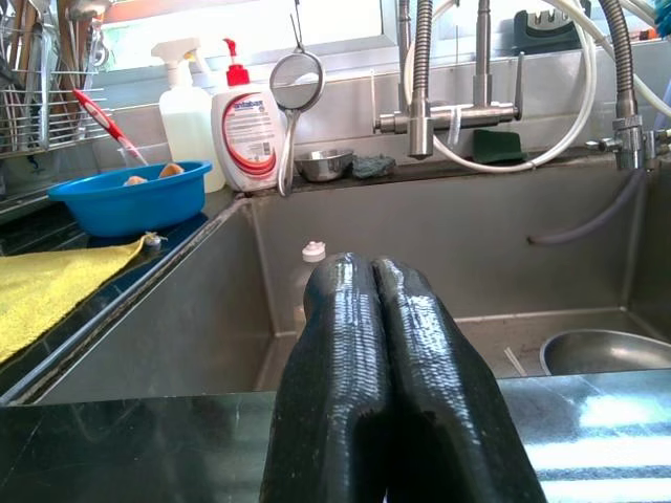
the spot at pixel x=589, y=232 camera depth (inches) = 22.2
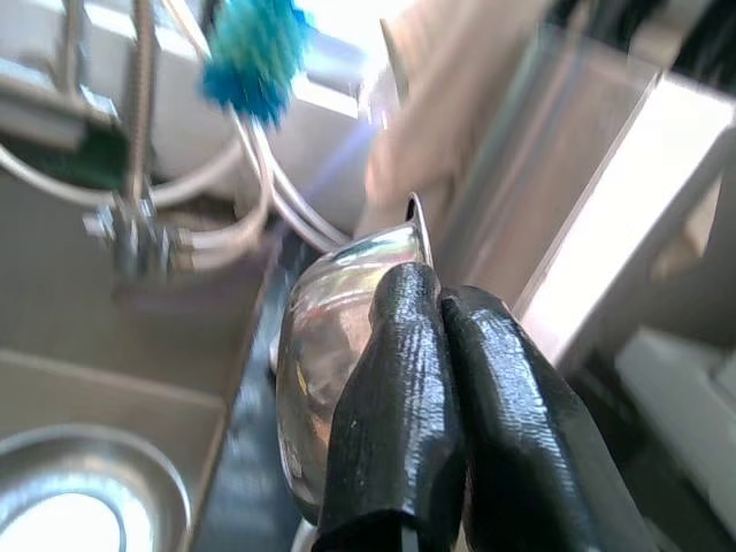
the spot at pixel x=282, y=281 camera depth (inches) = 15.4
